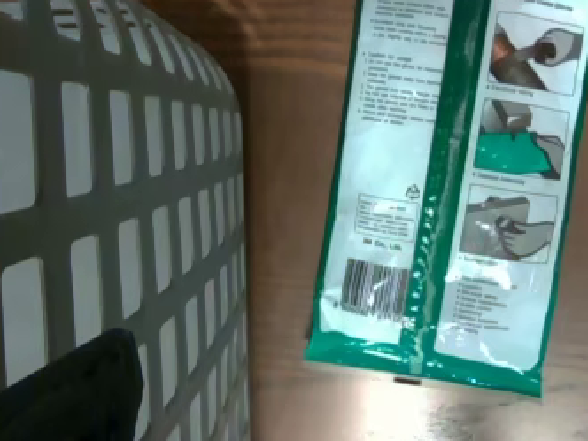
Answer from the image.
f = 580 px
The distance between the lens and the grey basket @ (100, 220) is 0.147 m.
Measured across, the barcode @ (376, 282) comes to 0.034 m.
The distance between the camera and the barcode @ (376, 282) comes out to 0.327 m.
The barcode @ (376, 282) and the grey basket @ (100, 220) are 0.201 m apart.
